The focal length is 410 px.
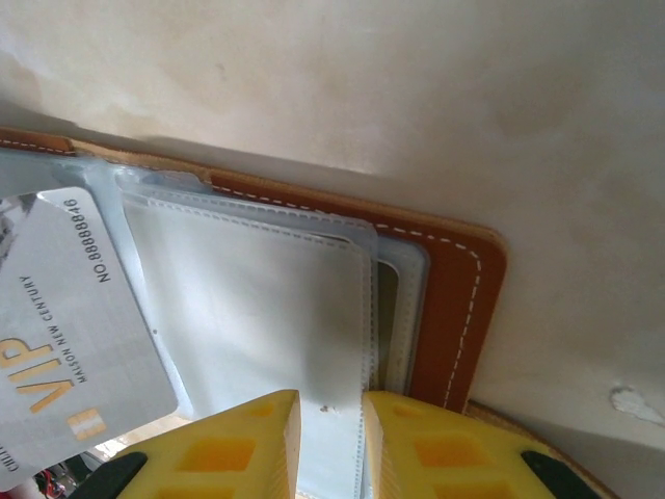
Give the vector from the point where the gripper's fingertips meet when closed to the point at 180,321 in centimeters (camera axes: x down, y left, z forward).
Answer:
(-1.8, 3.9, 0.8)

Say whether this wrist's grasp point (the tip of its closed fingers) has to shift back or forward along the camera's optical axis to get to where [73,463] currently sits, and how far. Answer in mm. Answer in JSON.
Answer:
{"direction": "forward", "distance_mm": 194}

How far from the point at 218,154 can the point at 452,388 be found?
0.067 metres

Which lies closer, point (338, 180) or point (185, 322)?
point (338, 180)

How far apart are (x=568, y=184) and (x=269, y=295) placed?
5.6 cm

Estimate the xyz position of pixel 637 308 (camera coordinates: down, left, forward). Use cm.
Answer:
(0.8, -4.6, 6.1)

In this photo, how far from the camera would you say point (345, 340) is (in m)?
0.080

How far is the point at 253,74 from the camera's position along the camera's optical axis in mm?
70

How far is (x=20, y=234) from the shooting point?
0.303 ft

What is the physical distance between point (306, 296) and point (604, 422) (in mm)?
60

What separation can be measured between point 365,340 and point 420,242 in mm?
23

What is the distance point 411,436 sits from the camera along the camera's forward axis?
69 millimetres

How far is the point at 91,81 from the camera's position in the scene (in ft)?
0.292

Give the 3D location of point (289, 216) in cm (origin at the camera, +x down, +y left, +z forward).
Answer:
(-0.7, 0.8, 7.3)

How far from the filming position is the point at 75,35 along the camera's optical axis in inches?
3.31

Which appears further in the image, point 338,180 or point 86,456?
point 86,456

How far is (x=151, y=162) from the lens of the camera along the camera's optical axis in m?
0.091

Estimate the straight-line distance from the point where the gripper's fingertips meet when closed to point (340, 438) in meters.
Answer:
0.011

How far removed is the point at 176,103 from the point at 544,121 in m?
0.067

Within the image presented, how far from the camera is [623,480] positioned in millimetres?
80

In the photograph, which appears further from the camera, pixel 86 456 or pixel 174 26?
pixel 86 456

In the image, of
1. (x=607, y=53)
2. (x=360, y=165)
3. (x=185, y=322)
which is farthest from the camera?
(x=185, y=322)

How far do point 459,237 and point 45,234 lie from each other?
92mm

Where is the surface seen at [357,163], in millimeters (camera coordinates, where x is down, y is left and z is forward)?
(-15, -4, 70)

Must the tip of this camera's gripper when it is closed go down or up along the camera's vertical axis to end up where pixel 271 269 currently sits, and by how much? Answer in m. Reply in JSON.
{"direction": "up", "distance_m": 0.032}

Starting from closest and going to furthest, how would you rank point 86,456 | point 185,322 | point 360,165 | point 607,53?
point 607,53
point 360,165
point 185,322
point 86,456

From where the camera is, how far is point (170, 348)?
0.111m
